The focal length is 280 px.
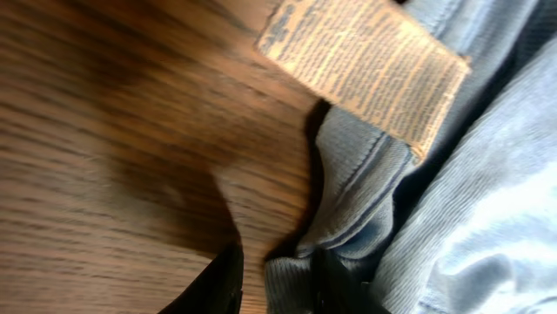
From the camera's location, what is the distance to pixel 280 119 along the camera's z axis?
76mm

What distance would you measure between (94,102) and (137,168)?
19 mm

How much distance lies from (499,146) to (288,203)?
0.255 feet

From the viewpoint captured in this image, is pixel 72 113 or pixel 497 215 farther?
pixel 497 215

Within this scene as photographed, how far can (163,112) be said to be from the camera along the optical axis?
0.220ft

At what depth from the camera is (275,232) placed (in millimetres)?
96

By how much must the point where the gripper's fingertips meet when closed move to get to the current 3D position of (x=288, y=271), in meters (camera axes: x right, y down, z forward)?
(0.004, 0.007, 0.005)

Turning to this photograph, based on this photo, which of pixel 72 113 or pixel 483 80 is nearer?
pixel 72 113

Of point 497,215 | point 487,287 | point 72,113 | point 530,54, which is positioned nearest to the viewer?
point 72,113

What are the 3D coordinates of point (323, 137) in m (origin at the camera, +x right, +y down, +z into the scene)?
(0.012, -0.006, 0.080)

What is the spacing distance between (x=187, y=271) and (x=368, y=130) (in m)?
0.07

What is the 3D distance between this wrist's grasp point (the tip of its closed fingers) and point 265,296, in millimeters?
28

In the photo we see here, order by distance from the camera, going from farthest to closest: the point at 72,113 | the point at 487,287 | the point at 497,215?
the point at 487,287
the point at 497,215
the point at 72,113

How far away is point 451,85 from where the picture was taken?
0.08 metres

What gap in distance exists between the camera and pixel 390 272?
104mm

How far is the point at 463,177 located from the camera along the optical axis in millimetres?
99

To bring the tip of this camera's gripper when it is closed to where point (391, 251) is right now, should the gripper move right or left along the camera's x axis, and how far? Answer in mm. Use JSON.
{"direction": "right", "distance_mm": 42}

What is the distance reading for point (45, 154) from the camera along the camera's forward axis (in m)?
0.07

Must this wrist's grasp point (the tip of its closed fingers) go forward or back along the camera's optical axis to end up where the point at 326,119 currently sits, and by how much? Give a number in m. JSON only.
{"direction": "back", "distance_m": 0.017}

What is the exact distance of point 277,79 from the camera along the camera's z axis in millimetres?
70

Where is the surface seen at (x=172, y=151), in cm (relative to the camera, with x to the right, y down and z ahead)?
(-2.7, -0.2, 7.2)

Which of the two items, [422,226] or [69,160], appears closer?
[69,160]

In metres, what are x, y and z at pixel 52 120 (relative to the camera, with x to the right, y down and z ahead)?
(-0.050, -0.008, 0.062)

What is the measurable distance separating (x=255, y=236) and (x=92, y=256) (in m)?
0.05

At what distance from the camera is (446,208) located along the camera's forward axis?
0.333 ft

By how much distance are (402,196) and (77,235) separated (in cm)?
10.4

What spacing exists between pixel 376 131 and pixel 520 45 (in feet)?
0.17
